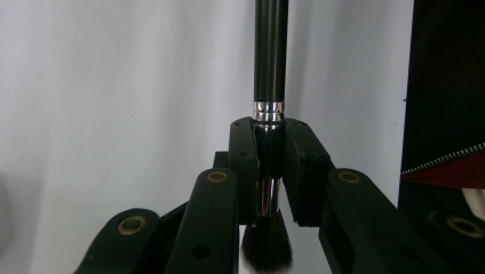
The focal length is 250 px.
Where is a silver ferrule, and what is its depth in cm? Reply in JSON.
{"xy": [268, 111], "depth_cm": 8.5}
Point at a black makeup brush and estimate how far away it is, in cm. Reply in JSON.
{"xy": [267, 246], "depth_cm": 9.2}
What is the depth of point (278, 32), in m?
0.08
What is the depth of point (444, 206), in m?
0.20
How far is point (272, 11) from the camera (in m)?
0.08
